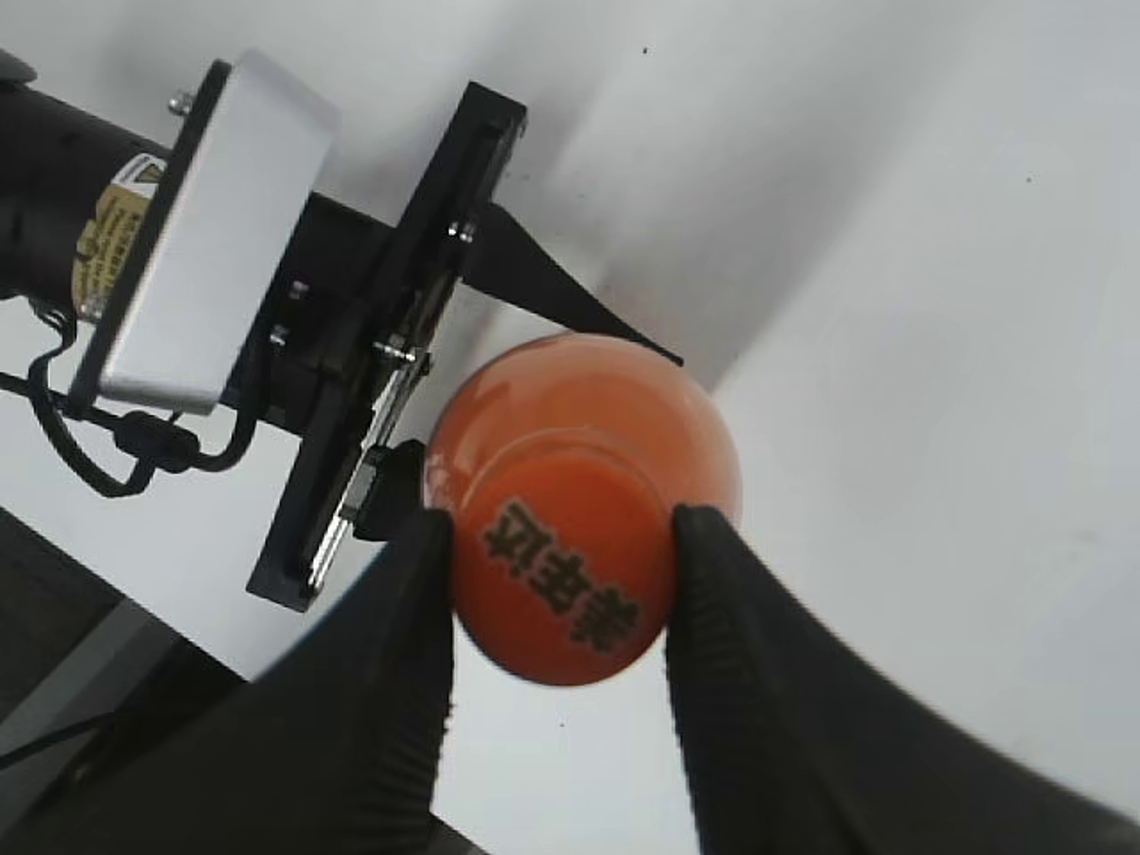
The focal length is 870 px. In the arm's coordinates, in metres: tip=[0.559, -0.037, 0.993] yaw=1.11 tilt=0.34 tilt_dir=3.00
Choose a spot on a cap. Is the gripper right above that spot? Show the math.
Cap: at (565, 563)
Where the gripper would land: (566, 578)
Offset right in the image ≈ 0.002 m
Offset up in the image ≈ 0.007 m
Image right, in the arm's axes = (cos(yaw), sin(yaw)) = (cos(1.11), sin(1.11)) = (0.445, 0.896)
Image up, in the arm's axes = (-sin(yaw), cos(yaw)) = (-0.896, 0.445)
Move = offset right × image right + offset up × image up = 0.002 × (0.445, 0.896) + 0.007 × (-0.896, 0.445) = (-0.005, 0.005) m
Target = tip + move = (0.559, -0.037) + (-0.005, 0.005) = (0.554, -0.032) m
Distance to move = √((-0.005)² + 0.005²) = 0.007 m
Lined up (within 0.02 m)? 0.007 < 0.02, so yes
